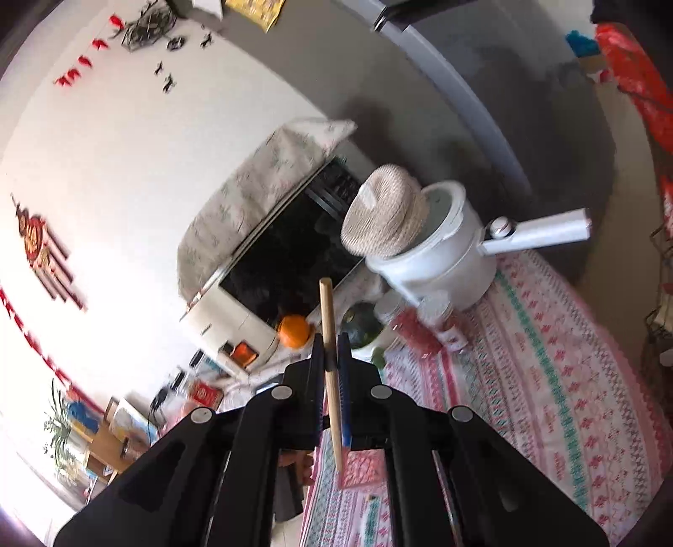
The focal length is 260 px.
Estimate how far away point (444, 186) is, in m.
0.46
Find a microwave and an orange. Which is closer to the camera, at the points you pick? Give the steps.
Microwave: pixel (290, 257), depth ≈ 65.5 cm
Orange: pixel (294, 330), depth ≈ 58.4 cm
Comparison: 58.4 < 65.5
Closer: orange
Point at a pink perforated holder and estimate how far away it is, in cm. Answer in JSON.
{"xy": [361, 467], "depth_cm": 28.9}
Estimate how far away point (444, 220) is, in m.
0.39
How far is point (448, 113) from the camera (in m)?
0.40
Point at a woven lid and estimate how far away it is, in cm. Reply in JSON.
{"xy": [387, 214], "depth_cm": 39.5}
